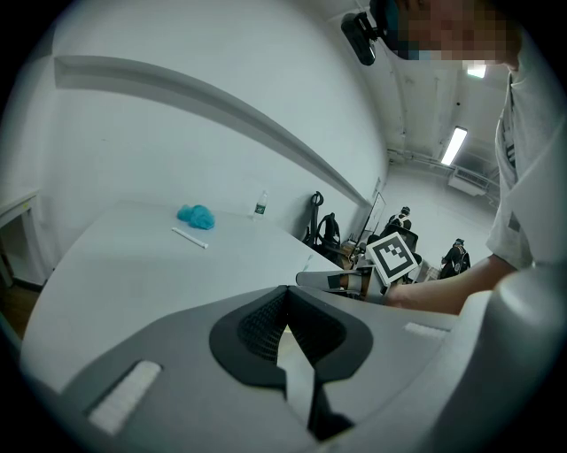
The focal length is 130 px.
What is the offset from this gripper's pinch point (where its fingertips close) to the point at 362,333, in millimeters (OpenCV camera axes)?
(26, -5, -66)

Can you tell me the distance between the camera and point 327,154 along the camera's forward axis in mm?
1327

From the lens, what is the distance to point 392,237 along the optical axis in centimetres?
18.1

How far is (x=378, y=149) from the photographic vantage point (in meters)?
2.287

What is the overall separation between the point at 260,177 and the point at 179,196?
63.7 cm

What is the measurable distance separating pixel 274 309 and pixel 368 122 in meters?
2.720

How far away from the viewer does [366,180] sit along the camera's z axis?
2.345 meters

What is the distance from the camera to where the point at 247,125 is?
33.00 inches

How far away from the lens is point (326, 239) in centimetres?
155.1

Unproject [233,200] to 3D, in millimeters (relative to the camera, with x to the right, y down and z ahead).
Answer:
(-412, -195, 1017)

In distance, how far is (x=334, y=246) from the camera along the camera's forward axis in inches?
54.78

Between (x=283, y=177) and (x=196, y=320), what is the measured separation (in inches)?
51.21

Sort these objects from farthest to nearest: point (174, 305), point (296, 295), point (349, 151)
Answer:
point (349, 151), point (174, 305), point (296, 295)

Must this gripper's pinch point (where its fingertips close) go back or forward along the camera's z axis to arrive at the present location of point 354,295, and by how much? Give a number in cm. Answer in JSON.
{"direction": "forward", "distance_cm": 8.7}

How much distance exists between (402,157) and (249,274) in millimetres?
4373

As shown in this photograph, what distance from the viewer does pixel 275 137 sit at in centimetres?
101.9

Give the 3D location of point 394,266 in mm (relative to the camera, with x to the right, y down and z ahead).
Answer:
(160, 62, 159)

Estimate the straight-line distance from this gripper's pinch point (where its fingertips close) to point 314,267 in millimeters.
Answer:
498

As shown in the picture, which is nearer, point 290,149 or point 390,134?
point 290,149

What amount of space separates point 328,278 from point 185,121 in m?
1.058

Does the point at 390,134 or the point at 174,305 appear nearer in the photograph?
the point at 174,305

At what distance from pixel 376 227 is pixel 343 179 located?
2.629 m

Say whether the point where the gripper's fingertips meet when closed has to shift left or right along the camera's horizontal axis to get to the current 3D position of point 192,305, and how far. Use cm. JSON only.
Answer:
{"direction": "left", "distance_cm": 20.0}

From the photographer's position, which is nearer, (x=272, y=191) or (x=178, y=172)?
(x=178, y=172)

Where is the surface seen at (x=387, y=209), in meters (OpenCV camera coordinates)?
(3.031, -0.460, 3.394)

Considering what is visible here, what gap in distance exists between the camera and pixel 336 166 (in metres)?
1.516

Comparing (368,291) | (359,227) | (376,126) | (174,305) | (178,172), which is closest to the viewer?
(368,291)
